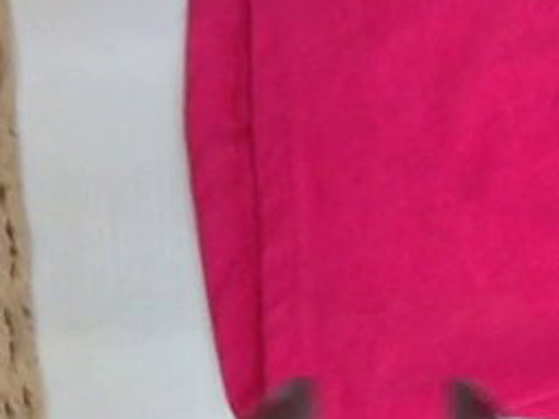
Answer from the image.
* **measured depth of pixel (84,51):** 362 millimeters
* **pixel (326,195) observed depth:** 352 millimeters
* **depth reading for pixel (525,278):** 346 millimeters
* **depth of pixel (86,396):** 373 millimeters
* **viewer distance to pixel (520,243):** 346 millimeters
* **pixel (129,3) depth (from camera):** 358 millimeters
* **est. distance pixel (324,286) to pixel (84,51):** 135 millimeters
